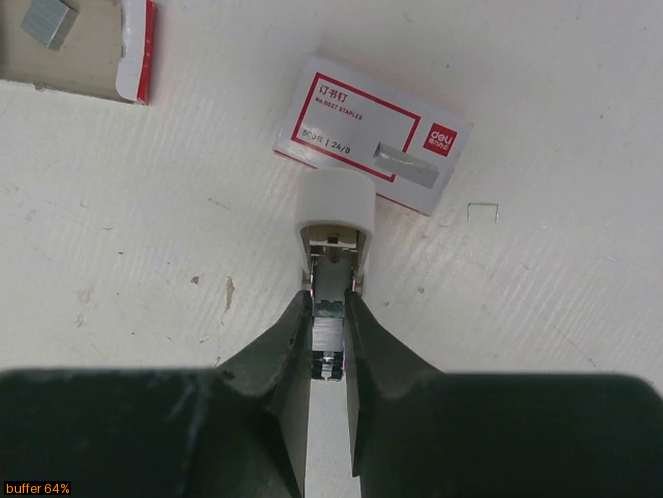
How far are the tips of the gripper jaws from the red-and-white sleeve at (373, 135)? ~0.064 m.
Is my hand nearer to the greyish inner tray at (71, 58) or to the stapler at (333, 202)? The stapler.
